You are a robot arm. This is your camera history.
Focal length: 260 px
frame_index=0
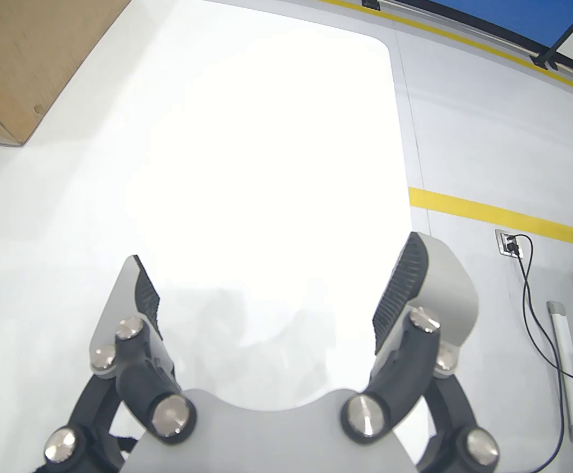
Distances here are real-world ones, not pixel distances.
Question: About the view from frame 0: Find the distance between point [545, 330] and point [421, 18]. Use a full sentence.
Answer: Point [421, 18] lies at a distance from point [545, 330] of about 2204 mm.

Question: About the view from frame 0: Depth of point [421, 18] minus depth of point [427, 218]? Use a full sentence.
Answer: The additional distance from the camera to point [421, 18], beyond point [427, 218], is 838 mm.

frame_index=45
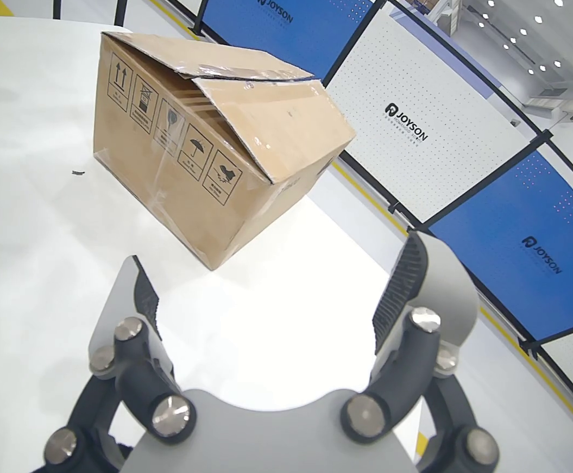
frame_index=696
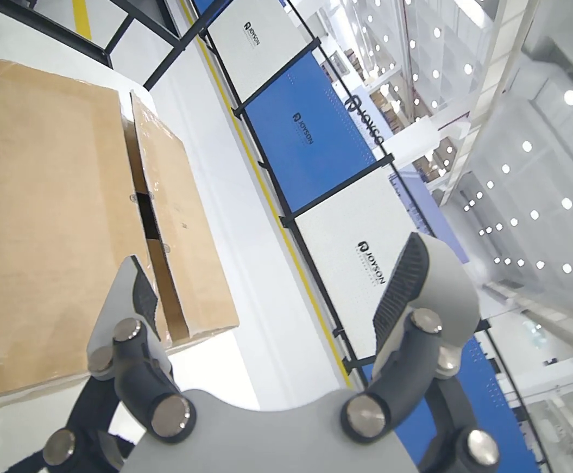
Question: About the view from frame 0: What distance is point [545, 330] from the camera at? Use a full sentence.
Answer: Measured from the camera, point [545, 330] is 914 mm away.

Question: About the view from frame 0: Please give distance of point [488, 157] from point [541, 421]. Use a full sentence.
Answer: The distance separating point [488, 157] and point [541, 421] is roughly 1105 mm.

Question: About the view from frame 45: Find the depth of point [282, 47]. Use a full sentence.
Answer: The picture puts point [282, 47] at a depth of 2312 mm.

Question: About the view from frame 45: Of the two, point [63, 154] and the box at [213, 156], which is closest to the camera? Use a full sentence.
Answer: The nearer to the camera, of point [63, 154] and the box at [213, 156], is the box at [213, 156].

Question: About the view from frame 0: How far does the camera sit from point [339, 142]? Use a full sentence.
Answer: The estimated depth of point [339, 142] from the camera is 287 mm.

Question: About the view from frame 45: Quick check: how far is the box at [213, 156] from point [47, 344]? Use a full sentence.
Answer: Between the box at [213, 156] and point [47, 344], the distance is 224 mm.

